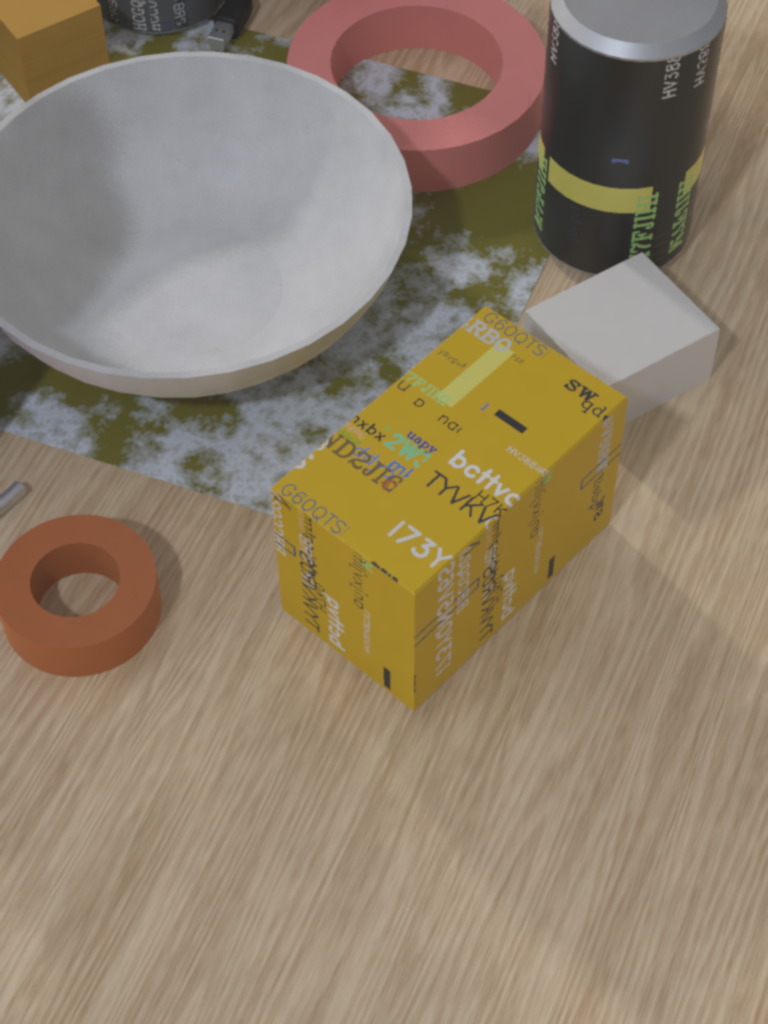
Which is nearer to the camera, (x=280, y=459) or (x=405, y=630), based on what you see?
(x=405, y=630)

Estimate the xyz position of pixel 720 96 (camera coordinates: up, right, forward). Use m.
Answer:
(0.187, 0.152, 0.841)

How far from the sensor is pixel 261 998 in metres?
0.591

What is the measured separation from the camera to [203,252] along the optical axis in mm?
779

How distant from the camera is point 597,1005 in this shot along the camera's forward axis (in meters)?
0.588

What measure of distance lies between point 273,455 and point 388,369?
0.062 m

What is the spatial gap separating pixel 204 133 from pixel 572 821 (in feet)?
1.122

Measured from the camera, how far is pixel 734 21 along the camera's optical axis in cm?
87.1

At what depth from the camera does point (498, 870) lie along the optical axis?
0.616 m

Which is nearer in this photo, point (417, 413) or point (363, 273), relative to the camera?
point (417, 413)

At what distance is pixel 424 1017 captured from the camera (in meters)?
0.587

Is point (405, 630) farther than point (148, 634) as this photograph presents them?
No

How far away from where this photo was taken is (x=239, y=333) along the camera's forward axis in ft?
2.467

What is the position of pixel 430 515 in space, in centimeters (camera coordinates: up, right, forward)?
(-0.1, 1.5, 61.1)

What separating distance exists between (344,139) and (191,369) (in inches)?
4.64

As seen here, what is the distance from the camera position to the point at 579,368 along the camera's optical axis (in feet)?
2.127

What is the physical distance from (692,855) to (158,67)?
0.393 metres
